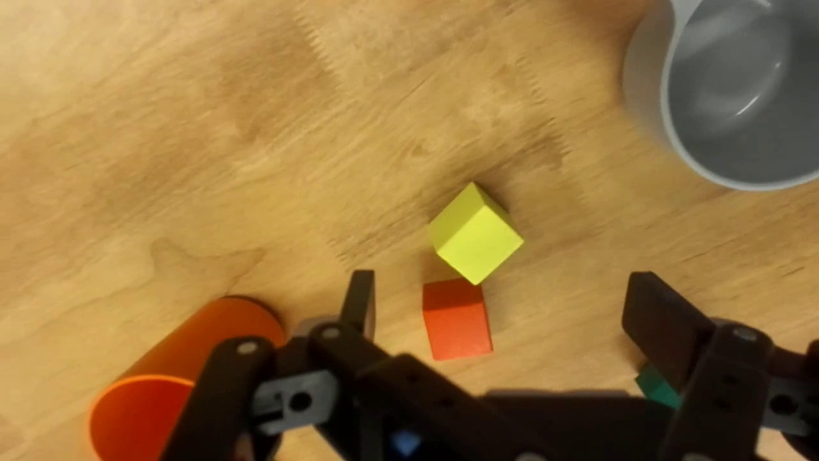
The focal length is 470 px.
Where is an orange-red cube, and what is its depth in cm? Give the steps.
Position in the image: (458, 327)
Edge pixels: (449, 280), (462, 357)
Size in pixels = √((462 − 449)² + (357 − 280)²) = 78 px
Physical size ≈ 4.2 cm
Distance = focal length × physical size ÷ size in pixels = 470 × 4.2 ÷ 78 = 25.3 cm
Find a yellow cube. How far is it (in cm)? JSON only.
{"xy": [479, 243], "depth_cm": 22.2}
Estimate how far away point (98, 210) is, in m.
0.26
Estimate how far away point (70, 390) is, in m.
0.31
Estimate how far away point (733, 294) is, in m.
0.26
